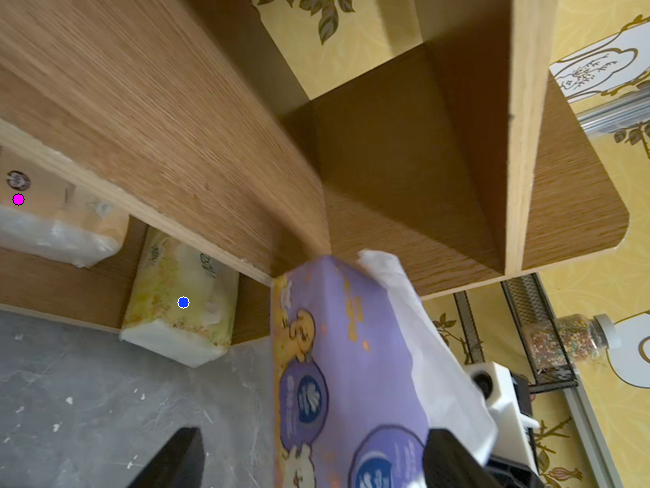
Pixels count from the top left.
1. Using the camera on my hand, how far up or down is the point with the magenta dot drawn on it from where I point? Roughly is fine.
Up 21 mm
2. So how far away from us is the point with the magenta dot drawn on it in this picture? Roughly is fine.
Approx. 200 mm
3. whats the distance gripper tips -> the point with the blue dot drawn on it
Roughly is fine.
Approx. 217 mm
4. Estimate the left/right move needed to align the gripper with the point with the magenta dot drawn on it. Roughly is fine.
Left 164 mm
